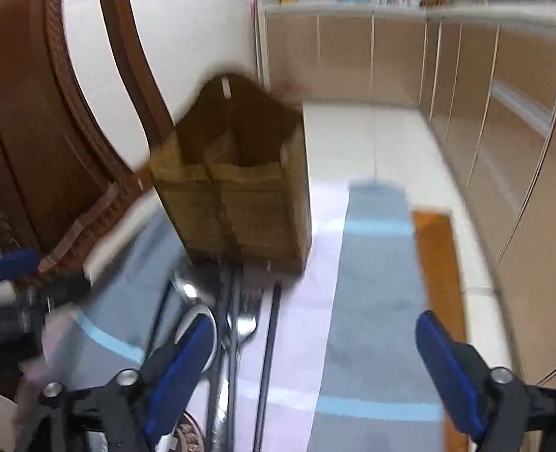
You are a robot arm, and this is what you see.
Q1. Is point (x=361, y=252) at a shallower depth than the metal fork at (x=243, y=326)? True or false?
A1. false

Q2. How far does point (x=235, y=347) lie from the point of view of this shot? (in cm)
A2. roughly 23.5 centimetres

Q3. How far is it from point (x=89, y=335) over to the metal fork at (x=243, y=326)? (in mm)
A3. roughly 179 millimetres

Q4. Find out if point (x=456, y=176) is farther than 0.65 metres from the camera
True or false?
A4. true

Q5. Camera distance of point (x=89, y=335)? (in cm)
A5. roughly 26.0 centimetres

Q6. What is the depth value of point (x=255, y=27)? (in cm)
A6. roughly 171.5 centimetres

